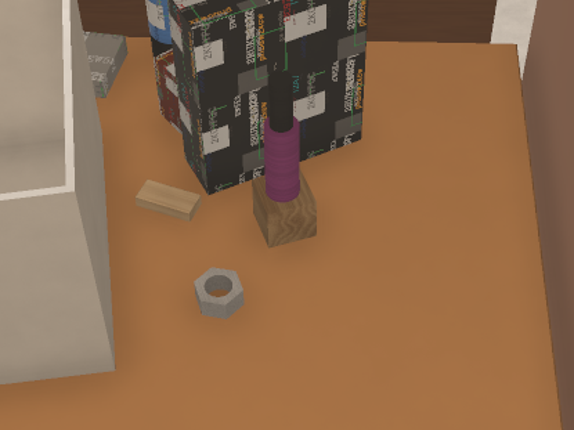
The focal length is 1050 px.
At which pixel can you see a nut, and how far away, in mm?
(216, 282), 935 mm

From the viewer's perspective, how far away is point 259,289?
94.2 cm

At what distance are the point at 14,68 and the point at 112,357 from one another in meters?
0.313

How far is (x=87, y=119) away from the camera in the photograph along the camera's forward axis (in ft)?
3.001

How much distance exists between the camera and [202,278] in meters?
0.925

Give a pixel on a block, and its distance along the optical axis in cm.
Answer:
[285, 215], 95.0 cm

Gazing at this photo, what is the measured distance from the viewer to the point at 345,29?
0.955 m

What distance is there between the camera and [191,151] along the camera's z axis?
1020 millimetres

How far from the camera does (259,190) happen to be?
961mm

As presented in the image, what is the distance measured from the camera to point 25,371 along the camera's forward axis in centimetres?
86.6

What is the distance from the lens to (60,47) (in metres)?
0.988

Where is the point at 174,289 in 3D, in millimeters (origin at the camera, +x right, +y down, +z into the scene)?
(-100, 67, 943)

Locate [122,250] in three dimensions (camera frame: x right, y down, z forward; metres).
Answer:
(-0.153, 0.034, 0.974)
